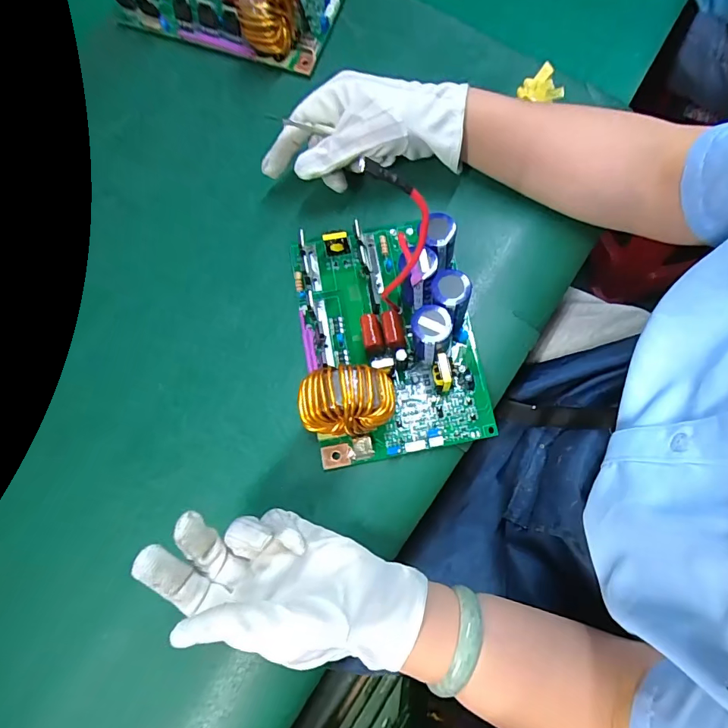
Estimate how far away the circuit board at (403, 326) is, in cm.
32.7
